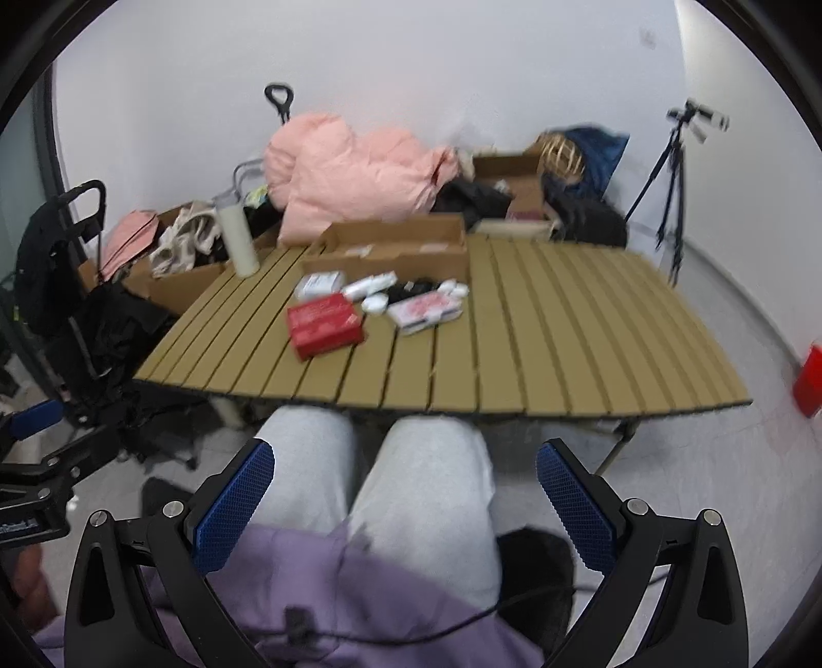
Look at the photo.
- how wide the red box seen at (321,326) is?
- Approx. 10.2 cm.
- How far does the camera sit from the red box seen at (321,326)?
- Approx. 44.3 cm.
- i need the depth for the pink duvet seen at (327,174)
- Approx. 67.3 cm.
